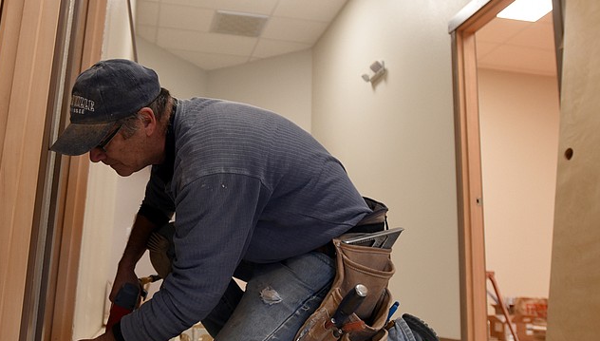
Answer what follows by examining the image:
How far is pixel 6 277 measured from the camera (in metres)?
1.03

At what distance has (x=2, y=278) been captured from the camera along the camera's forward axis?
3.36ft

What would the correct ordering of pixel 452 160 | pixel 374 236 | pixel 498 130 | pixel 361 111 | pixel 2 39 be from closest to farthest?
pixel 2 39 → pixel 374 236 → pixel 452 160 → pixel 361 111 → pixel 498 130

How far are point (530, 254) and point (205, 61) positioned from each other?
4048 millimetres

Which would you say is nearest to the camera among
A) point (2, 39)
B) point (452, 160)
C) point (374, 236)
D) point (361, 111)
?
point (2, 39)

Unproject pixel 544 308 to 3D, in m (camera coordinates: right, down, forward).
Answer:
(2.33, 1.35, 5.49)

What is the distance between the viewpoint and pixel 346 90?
5.09m

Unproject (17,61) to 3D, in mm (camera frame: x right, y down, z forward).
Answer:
(-607, -235, 1108)

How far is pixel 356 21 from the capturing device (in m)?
5.01

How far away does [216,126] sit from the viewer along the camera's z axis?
4.10ft

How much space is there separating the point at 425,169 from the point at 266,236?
8.05 feet

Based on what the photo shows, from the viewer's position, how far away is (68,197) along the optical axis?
175 cm

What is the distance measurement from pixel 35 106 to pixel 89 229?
4.46ft

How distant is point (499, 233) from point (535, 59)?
1855 millimetres

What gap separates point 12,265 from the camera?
1.04 m

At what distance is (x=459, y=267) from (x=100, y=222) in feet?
6.69

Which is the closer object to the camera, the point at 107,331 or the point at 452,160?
the point at 107,331

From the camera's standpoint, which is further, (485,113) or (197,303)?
(485,113)

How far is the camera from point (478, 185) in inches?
128

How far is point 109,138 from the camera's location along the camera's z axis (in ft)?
4.09

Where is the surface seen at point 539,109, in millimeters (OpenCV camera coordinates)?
(2583, -643, 6387)

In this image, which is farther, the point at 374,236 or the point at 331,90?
the point at 331,90

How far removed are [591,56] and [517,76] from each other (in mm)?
4415
